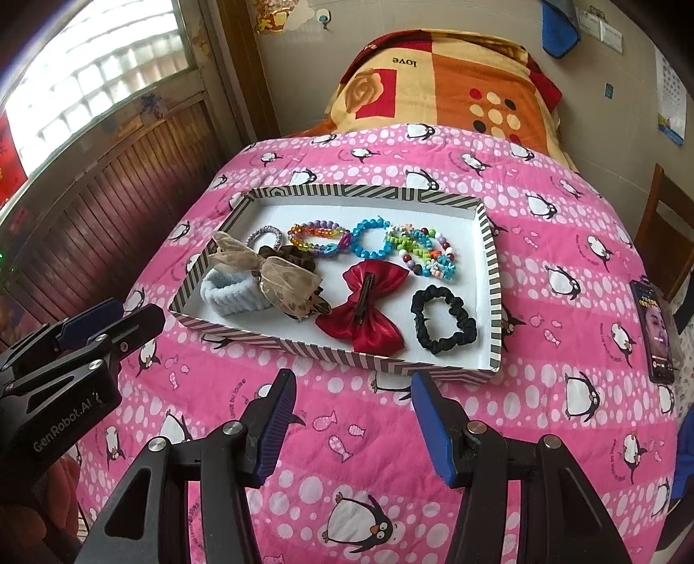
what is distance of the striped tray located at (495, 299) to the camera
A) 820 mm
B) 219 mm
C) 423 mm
B
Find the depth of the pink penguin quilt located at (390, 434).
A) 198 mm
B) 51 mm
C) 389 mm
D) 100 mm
A
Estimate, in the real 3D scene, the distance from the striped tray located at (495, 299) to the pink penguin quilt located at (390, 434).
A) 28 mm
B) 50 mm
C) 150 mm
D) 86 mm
C
